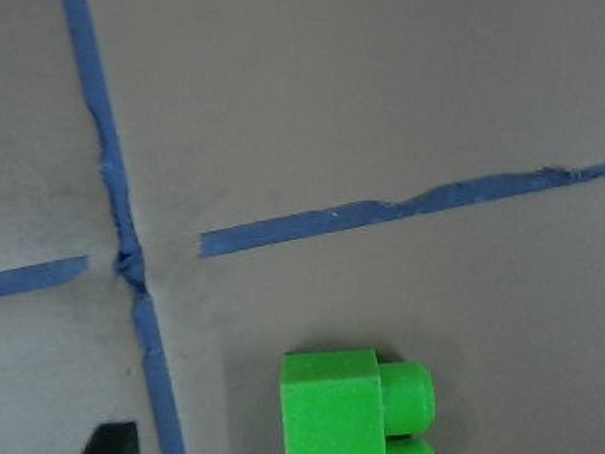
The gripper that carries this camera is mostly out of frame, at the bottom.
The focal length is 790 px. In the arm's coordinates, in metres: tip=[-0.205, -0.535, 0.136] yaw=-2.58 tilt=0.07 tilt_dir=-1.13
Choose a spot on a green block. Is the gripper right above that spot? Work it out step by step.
Green block: pixel (354, 408)
Spot straight below the gripper: (346, 289)
Error right in the picture ≈ 0.001 m
Error up in the picture ≈ -0.038 m
Picture right, in the arm's axes = (cos(yaw), sin(yaw)) = (cos(-2.58), sin(-2.58)) = (-0.846, -0.533)
Picture up, in the arm's axes = (-sin(yaw), cos(yaw)) = (0.533, -0.846)
Move = error right * picture right + error up * picture up = 0.001 * (-0.846, -0.533) + (-0.038) * (0.533, -0.846) = (-0.021, 0.032) m
Target = tip + move = (-0.205, -0.535) + (-0.021, 0.032) = (-0.226, -0.503) m
Length of the move = sqrt((-0.021)^2 + 0.032^2) = 0.038 m
Lined up (within 0.02 m)? 0.038 >= 0.02, so no
